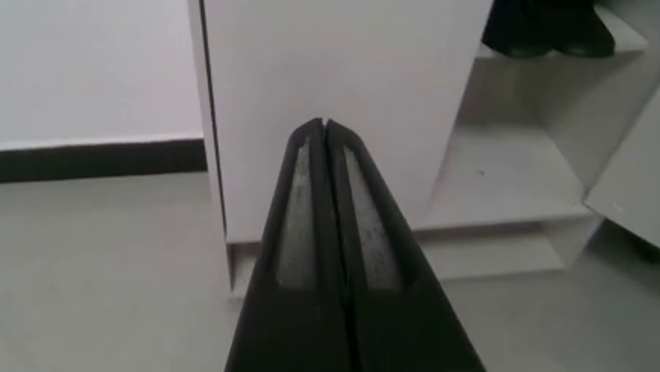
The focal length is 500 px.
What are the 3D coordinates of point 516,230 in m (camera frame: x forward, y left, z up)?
(0.789, -0.280, -0.066)

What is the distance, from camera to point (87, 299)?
2.190ft

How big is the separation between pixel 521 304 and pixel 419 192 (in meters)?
0.283

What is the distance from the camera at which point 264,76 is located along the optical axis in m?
0.416

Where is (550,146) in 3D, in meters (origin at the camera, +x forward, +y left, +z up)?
(0.745, -0.313, 0.058)

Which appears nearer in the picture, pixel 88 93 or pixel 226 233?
pixel 226 233

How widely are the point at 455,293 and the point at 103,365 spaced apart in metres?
0.482

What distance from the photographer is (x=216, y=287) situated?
701 millimetres

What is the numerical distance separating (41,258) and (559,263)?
75.5 cm

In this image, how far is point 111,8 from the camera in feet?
2.024

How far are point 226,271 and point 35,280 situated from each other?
0.967ft

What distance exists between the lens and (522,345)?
0.699 metres

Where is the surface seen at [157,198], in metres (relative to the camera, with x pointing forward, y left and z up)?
(0.791, 0.283, -0.020)

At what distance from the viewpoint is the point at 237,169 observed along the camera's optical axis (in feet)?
1.597

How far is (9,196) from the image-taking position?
766 mm

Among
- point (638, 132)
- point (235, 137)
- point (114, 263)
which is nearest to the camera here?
point (235, 137)

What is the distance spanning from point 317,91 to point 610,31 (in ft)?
1.200

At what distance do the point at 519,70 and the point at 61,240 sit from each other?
760 mm

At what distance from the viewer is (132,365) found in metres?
0.618

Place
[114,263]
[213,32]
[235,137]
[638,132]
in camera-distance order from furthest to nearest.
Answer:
[114,263], [638,132], [235,137], [213,32]

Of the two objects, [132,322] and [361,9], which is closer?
[361,9]

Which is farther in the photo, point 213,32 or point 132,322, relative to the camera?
point 132,322

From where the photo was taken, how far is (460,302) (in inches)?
28.61
